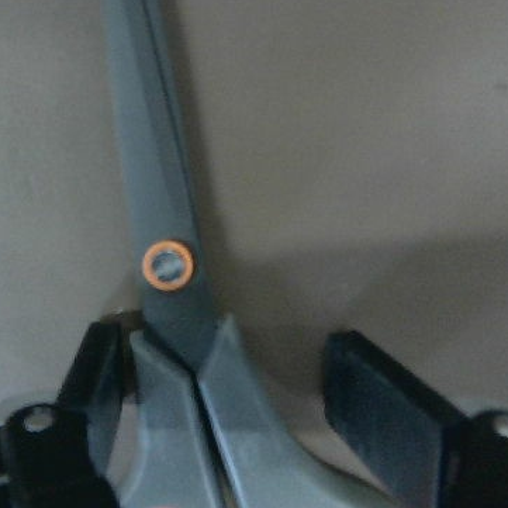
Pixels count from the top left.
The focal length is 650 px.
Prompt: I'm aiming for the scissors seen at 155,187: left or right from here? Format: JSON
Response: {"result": "left"}

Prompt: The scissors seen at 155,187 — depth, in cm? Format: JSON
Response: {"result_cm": 13.6}

